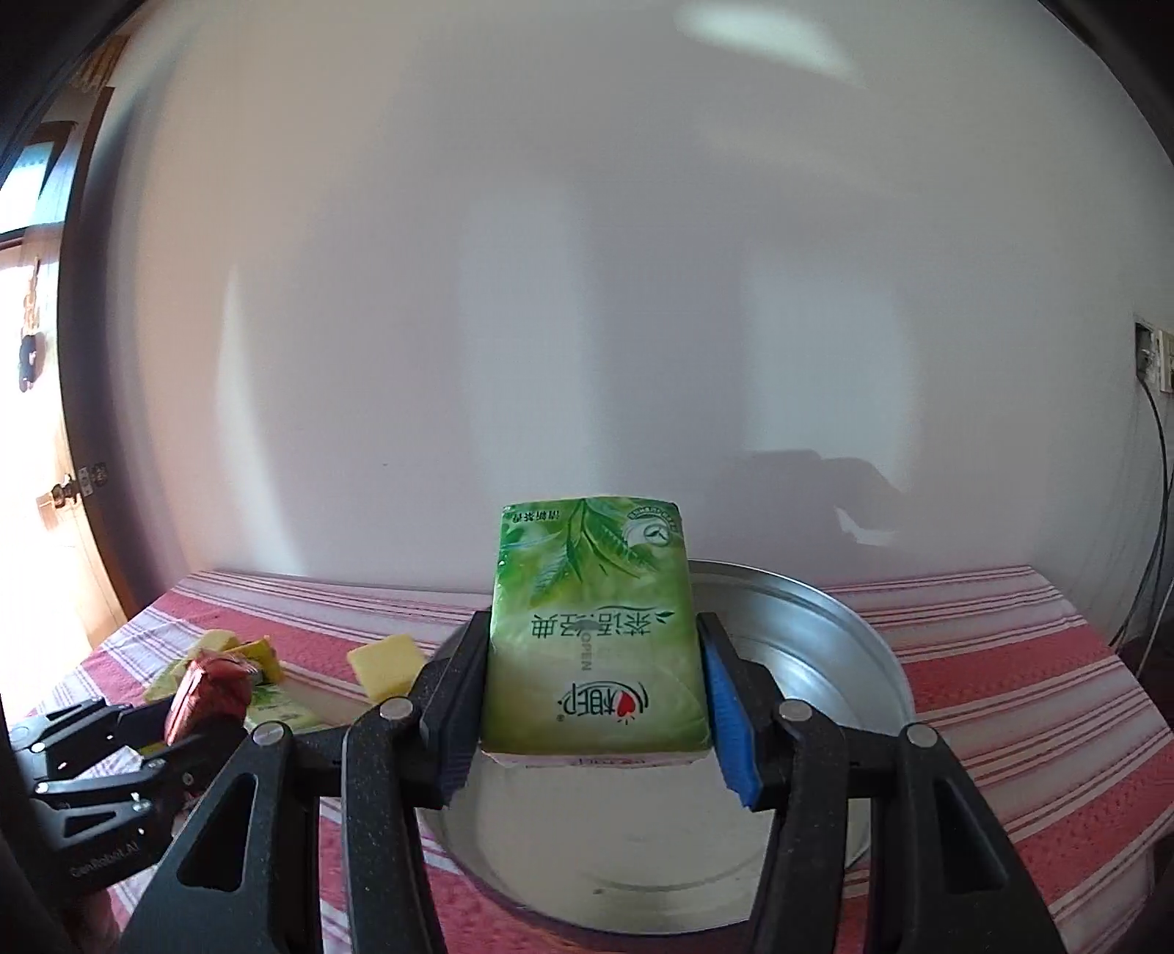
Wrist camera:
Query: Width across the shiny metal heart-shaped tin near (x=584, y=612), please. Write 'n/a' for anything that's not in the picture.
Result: n/a
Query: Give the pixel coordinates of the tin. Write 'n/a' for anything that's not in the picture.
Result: (x=844, y=661)
